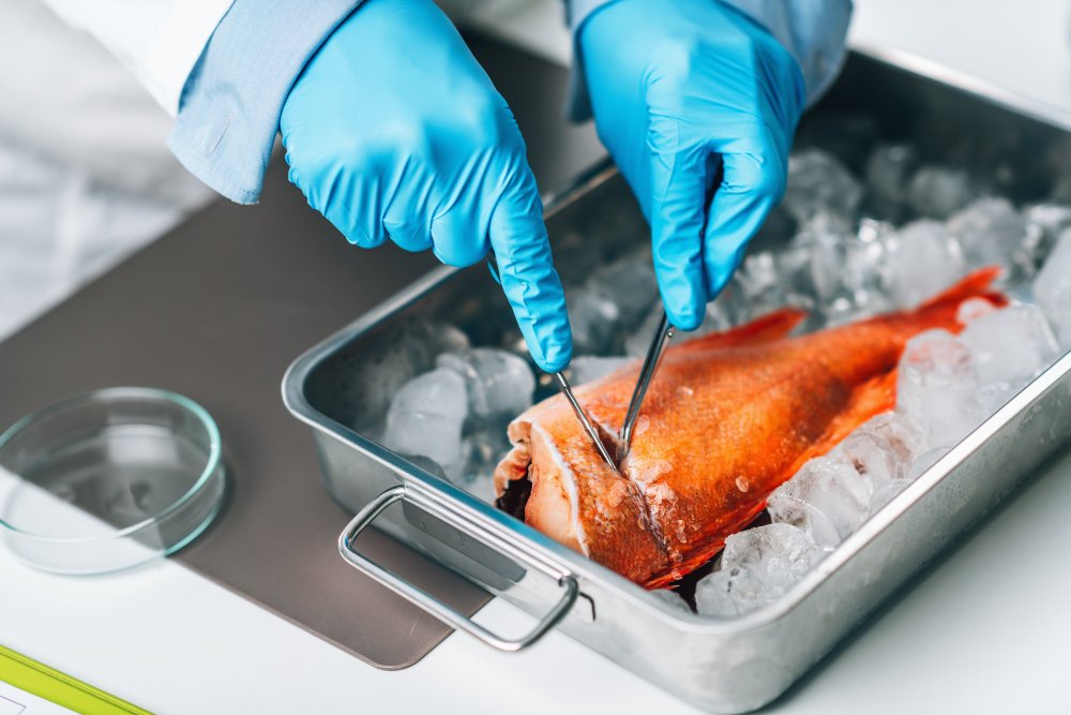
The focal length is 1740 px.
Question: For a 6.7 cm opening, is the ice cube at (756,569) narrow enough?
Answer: Yes

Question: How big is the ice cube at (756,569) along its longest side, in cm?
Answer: 5.0 cm

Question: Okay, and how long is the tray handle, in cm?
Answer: 8.1 cm

